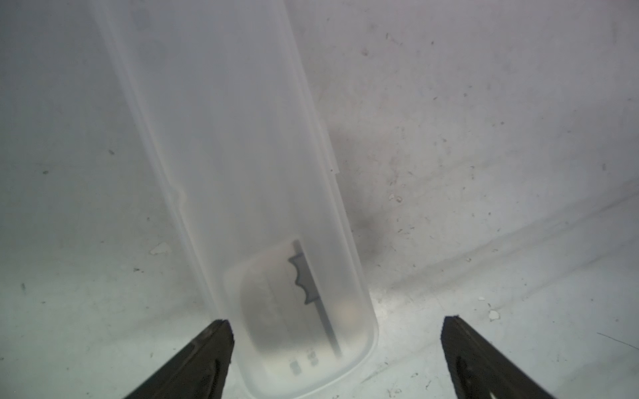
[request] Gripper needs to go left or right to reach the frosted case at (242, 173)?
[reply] left
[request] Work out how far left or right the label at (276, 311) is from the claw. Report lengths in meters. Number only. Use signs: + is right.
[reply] -0.027
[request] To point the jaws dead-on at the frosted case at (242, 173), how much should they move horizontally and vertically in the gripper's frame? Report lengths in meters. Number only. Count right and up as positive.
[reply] -0.042, 0.050
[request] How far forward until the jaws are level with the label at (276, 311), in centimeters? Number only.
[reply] 1.8
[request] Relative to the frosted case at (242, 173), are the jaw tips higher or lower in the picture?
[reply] lower
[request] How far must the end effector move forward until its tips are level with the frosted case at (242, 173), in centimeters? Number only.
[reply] 4.0
